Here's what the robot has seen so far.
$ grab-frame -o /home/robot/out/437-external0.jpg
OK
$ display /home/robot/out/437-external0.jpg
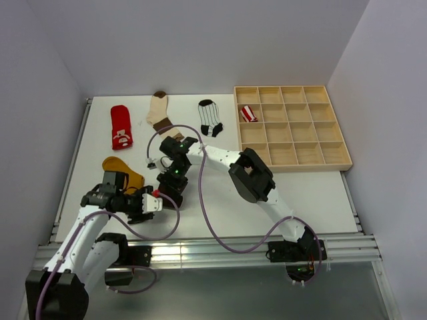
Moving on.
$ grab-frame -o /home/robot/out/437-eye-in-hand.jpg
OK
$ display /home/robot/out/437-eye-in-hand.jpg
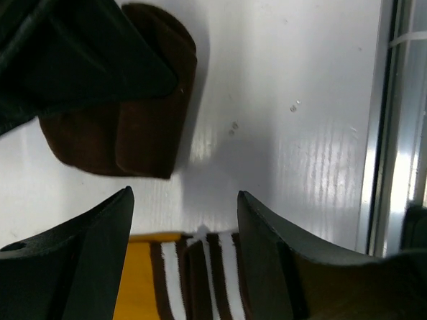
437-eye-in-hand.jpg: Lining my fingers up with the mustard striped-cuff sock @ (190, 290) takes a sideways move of 0.2 centimetres right.
